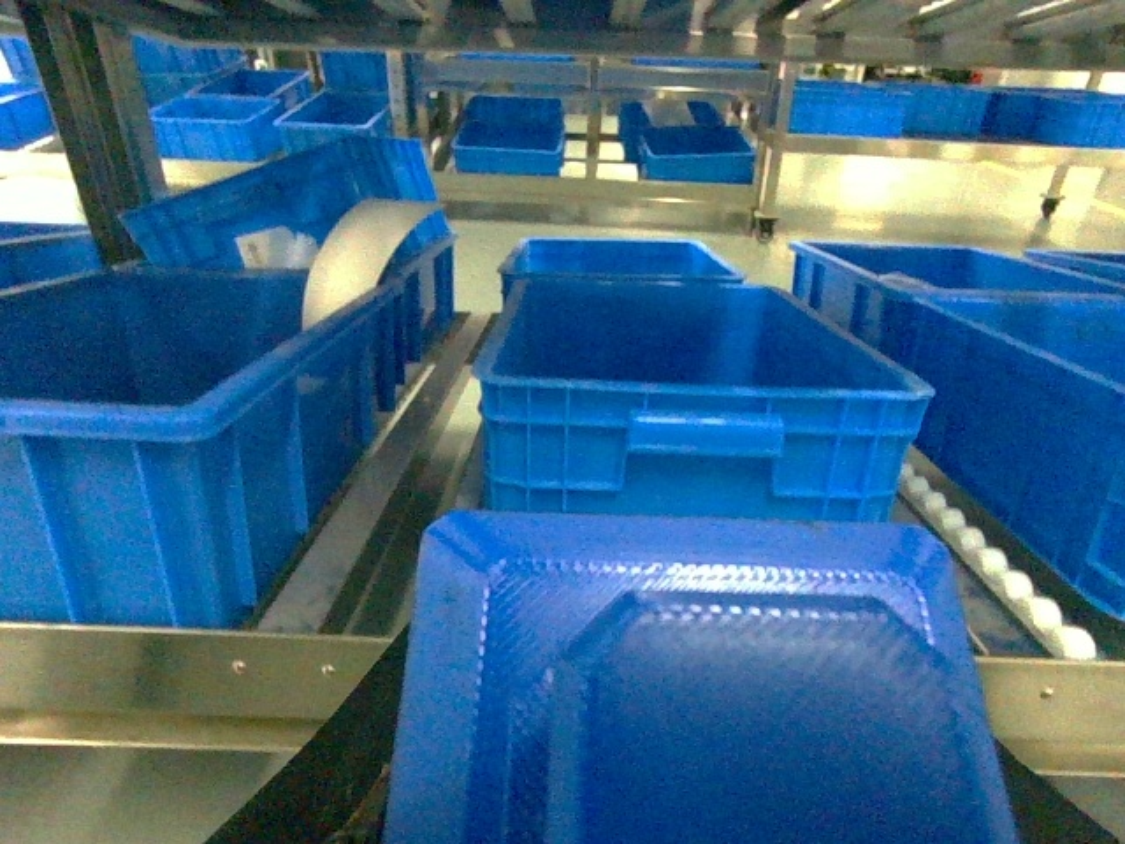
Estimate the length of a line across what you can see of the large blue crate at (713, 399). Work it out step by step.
Real size ≈ 30.2 cm
Endpoints: (483, 393), (924, 406)
Size in pixels = √((924 - 483)² + (406 - 393)²) = 441 px
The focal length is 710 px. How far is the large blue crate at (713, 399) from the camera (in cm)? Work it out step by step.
Distance = focal length × real size / size in pixels = 710 × 30.2 / 441 = 48.6 cm
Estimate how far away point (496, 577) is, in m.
0.09
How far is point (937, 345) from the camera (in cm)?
78.7
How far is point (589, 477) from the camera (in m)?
0.51
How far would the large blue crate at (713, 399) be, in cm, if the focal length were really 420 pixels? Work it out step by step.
Distance = focal length × real size / size in pixels = 420 × 30.2 / 441 = 28.8 cm
